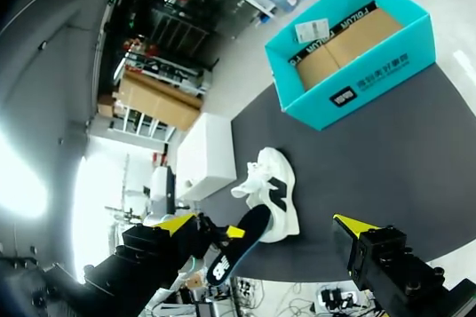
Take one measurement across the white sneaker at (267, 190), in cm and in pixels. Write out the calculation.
True span ~ 25.1 cm
Endpoints: (250, 162), (295, 234)
Span in the image = sqrt((295 - 250)**2 + (234 - 162)**2) = 85 px
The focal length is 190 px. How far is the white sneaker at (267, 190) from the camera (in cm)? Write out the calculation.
Depth = focal length * true span / span in the image = 190 * 25.1 / 85 = 56.1 cm
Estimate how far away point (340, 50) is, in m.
0.494
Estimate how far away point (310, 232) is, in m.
0.468
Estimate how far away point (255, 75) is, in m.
2.264
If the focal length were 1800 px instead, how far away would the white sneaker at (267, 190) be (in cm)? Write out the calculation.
Depth = focal length * true span / span in the image = 1800 * 25.1 / 85 = 531.5 cm
